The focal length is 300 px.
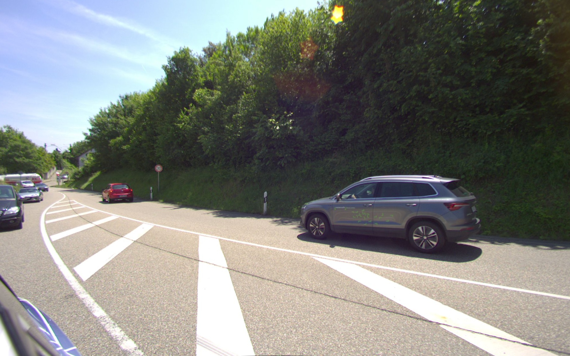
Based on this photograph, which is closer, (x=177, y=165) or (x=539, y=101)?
(x=539, y=101)

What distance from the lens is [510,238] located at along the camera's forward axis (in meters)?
5.37

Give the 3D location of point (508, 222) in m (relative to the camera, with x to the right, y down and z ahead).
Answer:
(4.07, 0.79, 5.30)

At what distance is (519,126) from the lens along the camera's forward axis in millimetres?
10779

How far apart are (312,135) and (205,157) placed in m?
10.2

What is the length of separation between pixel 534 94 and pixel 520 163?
3.04 m

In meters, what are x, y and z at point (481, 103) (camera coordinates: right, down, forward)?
(7.05, -2.51, 10.37)

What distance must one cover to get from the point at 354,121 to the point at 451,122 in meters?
4.46

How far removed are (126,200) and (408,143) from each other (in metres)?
19.1

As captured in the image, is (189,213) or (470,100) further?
(189,213)

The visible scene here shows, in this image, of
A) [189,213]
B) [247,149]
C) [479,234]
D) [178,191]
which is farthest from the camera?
[178,191]

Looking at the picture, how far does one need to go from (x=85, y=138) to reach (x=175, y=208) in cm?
4430

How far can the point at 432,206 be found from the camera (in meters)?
6.06

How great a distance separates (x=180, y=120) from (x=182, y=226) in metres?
17.5

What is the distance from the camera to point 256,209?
1492 cm

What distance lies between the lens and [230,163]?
21.1 m

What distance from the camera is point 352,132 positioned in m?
13.8

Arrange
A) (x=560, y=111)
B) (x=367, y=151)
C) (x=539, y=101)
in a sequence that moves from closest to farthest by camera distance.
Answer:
(x=560, y=111) < (x=539, y=101) < (x=367, y=151)

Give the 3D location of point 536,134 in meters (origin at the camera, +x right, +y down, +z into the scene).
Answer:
(8.57, -1.40, 9.94)

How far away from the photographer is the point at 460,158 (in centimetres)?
1051

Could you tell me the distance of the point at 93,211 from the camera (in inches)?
712

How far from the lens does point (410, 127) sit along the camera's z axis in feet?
39.7

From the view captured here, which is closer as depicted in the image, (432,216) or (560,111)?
(432,216)
